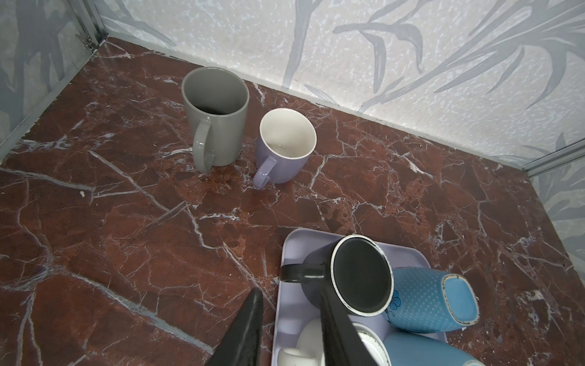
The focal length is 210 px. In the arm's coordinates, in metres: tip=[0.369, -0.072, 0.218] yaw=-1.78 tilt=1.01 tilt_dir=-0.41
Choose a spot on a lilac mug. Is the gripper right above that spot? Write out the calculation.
Lilac mug: at (287, 138)
Where the gripper would land: (242, 305)
Error right in the image: about 0.048 m
Error up in the image: about 0.237 m
Image right, in the arm's axes = (cos(yaw), sin(yaw)) = (cos(-1.78), sin(-1.78)) = (-0.208, -0.978)
Image up, in the arm's axes = (-sin(yaw), cos(yaw)) = (0.978, -0.208)
Move = error right * image right + error up * image up = 0.048 * (-0.208, -0.978) + 0.237 * (0.978, -0.208) = (0.222, -0.096) m
Target = tip + move = (0.369, -0.072) + (0.222, -0.096) = (0.591, -0.168) m
Distance to move = sqrt(0.222^2 + (-0.096)^2) = 0.242 m
Lined up (within 0.02 m)? 0.242 >= 0.02, so no
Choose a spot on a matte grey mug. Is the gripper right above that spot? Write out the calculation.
Matte grey mug: at (216, 94)
Where the gripper would land: (242, 305)
Error right in the image: about -0.072 m
Error up in the image: about 0.253 m
Image right, in the arm's axes = (cos(yaw), sin(yaw)) = (cos(-1.78), sin(-1.78)) = (-0.208, -0.978)
Image up, in the arm's axes = (-sin(yaw), cos(yaw)) = (0.978, -0.208)
Move = error right * image right + error up * image up = -0.072 * (-0.208, -0.978) + 0.253 * (0.978, -0.208) = (0.262, 0.018) m
Target = tip + move = (0.369, -0.072) + (0.262, 0.018) = (0.631, -0.054) m
Distance to move = sqrt(0.262^2 + 0.018^2) = 0.263 m
Lined up (within 0.02 m)? 0.263 >= 0.02, so no
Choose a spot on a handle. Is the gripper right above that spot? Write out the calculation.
Handle: at (260, 178)
Where the gripper would land: (242, 305)
Error right in the image: about 0.004 m
Error up in the image: about 0.142 m
Image right, in the arm's axes = (cos(yaw), sin(yaw)) = (cos(-1.78), sin(-1.78)) = (-0.208, -0.978)
Image up, in the arm's axes = (-sin(yaw), cos(yaw)) = (0.978, -0.208)
Move = error right * image right + error up * image up = 0.004 * (-0.208, -0.978) + 0.142 * (0.978, -0.208) = (0.138, -0.033) m
Target = tip + move = (0.369, -0.072) + (0.138, -0.033) = (0.507, -0.105) m
Distance to move = sqrt(0.138^2 + (-0.033)^2) = 0.142 m
Lined up (within 0.02 m)? 0.142 >= 0.02, so no
